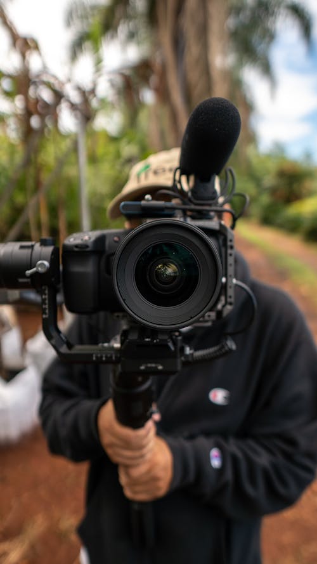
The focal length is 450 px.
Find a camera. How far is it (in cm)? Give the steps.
Position in the image: (152, 272)
Edge pixels: (62, 275), (233, 271)
Apparent span = sqrt((233 - 62)^2 + (275 - 271)^2) = 171 px
Physical span ≈ 18.8 cm
Depth = focal length * physical span / apparent span = 450 * 18.8 / 171 = 49.5 cm
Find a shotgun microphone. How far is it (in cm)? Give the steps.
Position in the image: (209, 138)
Edge pixels: (195, 177), (224, 98)
Apparent span = sqrt((224 - 195)^2 + (177 - 98)^2) = 84 px
Physical span ≈ 9.9 cm
Depth = focal length * physical span / apparent span = 450 * 9.9 / 84 = 53.0 cm
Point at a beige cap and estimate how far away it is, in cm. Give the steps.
Position in the image: (147, 178)
Edge pixels: (107, 212), (180, 150)
Apparent span = sqrt((180 - 107)^2 + (212 - 150)^2) = 96 px
Physical span ≈ 14.5 cm
Depth = focal length * physical span / apparent span = 450 * 14.5 / 96 = 68.0 cm
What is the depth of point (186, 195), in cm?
58.4
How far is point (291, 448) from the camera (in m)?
0.66
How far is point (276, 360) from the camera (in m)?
0.68
